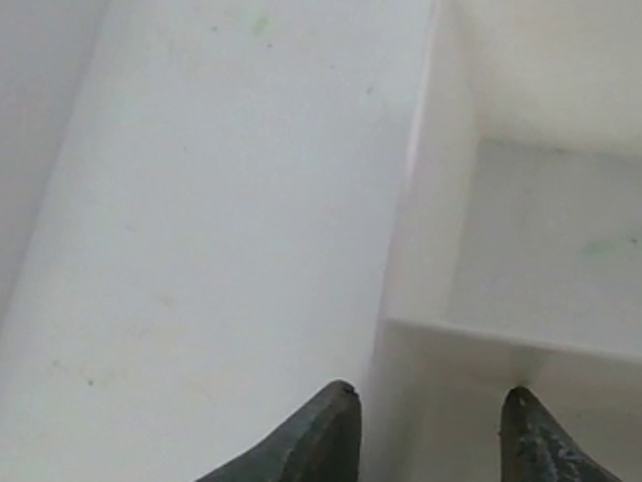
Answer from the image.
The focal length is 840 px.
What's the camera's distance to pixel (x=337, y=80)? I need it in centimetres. About 17.8 cm.
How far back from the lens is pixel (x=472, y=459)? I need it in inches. About 5.8 in.
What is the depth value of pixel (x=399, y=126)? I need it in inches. About 6.8 in.
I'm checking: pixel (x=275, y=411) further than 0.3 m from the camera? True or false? False.
